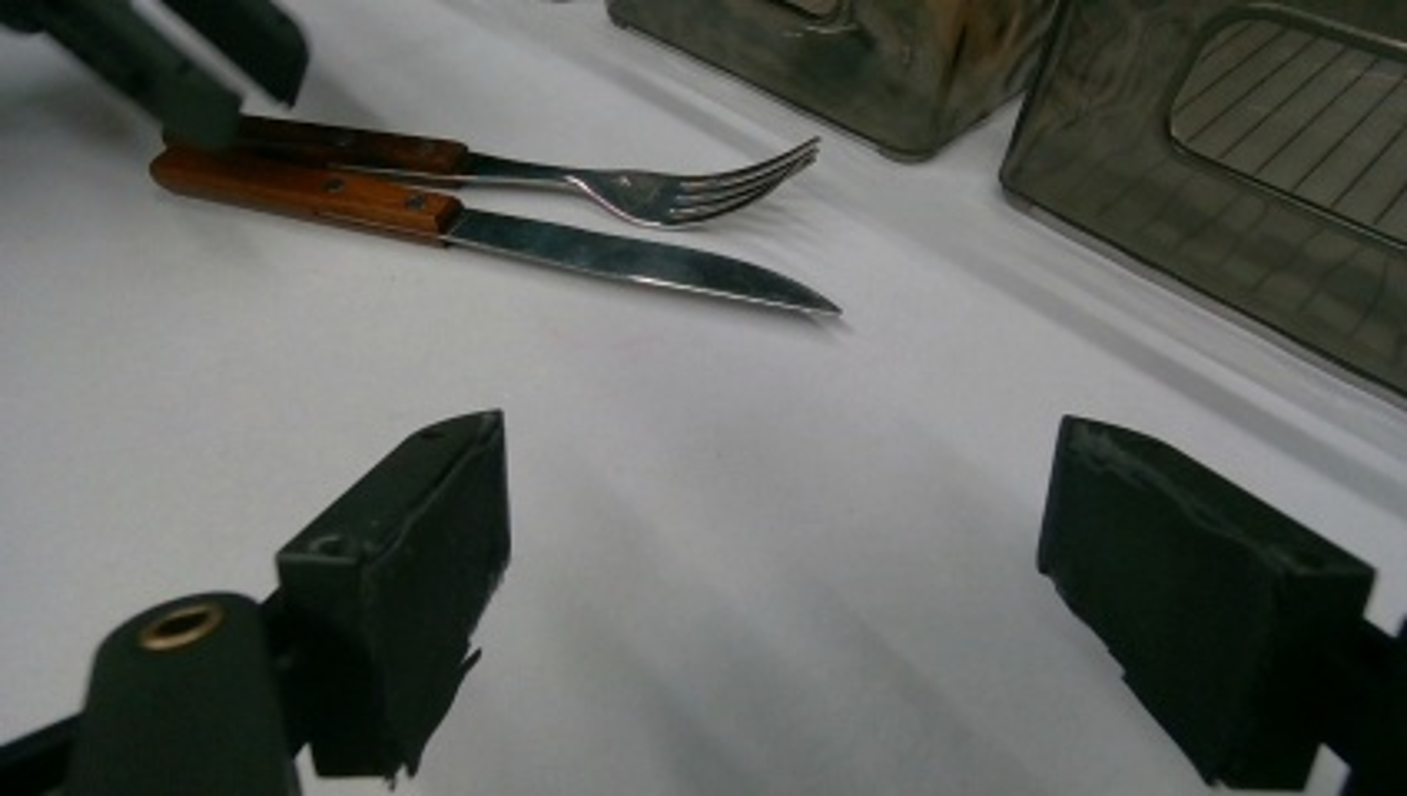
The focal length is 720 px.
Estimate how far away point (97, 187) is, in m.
0.223
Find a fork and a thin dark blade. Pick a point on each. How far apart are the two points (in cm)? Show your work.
Fork: pixel (658, 200), depth ≈ 20.5 cm
Thin dark blade: pixel (602, 257), depth ≈ 18.8 cm
Gap in the image plane ≈ 2.4 cm
Depth gap = 20.5 − 18.8 = 1.7 cm
Total distance = √(gap in the image plane² + depth gap²) = √(2.4² + 1.7²) = 2.9 cm
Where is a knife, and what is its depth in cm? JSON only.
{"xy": [350, 200], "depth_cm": 19.5}
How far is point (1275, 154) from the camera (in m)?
0.211
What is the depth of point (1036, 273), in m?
0.185
